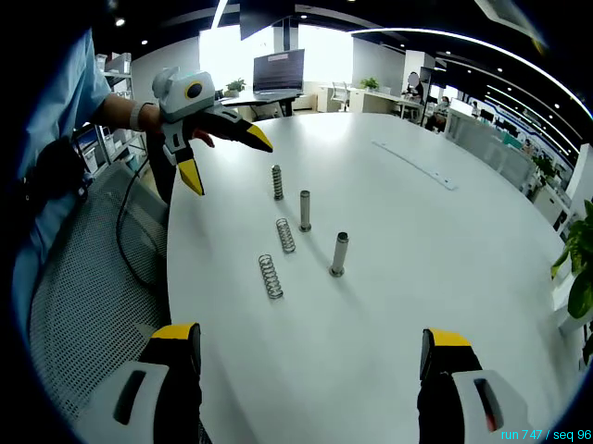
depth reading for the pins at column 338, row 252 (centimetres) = 19.4
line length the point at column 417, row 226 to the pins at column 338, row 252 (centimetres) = 17.1
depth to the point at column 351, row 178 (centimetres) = 37.0
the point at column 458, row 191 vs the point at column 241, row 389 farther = point at column 458, row 191
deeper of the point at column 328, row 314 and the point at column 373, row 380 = point at column 328, row 314
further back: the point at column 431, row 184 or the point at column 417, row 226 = point at column 431, row 184
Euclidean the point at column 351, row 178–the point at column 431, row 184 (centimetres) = 19.8
